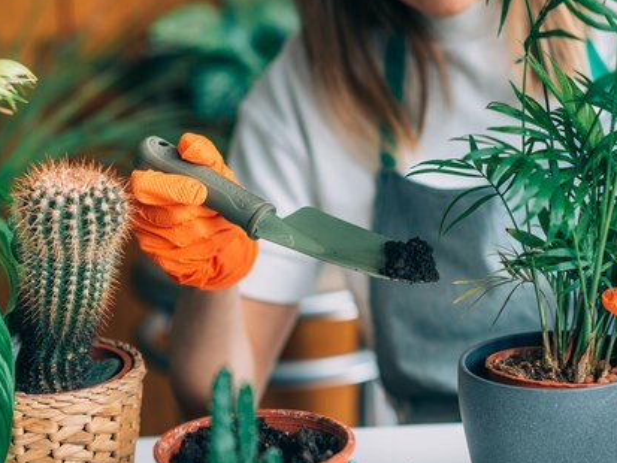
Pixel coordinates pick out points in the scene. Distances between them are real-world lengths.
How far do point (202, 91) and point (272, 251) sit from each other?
101 cm

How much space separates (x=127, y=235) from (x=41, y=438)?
0.66ft

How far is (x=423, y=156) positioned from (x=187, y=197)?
2.12 feet

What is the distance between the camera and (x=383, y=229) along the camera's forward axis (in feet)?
5.37

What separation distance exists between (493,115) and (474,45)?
0.37ft

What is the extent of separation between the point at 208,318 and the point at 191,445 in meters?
0.58

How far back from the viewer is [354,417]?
2.16 m

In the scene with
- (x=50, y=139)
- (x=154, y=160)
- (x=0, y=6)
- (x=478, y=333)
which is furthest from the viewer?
(x=0, y=6)

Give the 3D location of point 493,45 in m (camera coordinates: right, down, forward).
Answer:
(0.28, -0.28, 1.62)

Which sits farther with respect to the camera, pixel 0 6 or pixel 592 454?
pixel 0 6

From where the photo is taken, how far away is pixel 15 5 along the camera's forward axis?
2843 millimetres

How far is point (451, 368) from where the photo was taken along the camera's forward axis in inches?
63.8

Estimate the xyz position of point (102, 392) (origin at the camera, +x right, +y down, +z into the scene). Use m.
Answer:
(-0.19, 0.14, 0.97)

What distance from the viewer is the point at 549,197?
2.88 ft

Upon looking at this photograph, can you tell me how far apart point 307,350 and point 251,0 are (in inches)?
40.0

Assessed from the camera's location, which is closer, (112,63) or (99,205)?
(99,205)

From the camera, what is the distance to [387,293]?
5.39ft

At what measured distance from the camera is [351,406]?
7.06 ft

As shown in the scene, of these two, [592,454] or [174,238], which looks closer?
[592,454]

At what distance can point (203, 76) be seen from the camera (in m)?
2.54

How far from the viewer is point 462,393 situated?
970 mm

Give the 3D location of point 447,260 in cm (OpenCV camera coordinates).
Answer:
(20, 4, 159)

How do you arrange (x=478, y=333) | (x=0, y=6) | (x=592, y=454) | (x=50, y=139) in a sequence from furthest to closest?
(x=0, y=6) > (x=50, y=139) > (x=478, y=333) > (x=592, y=454)
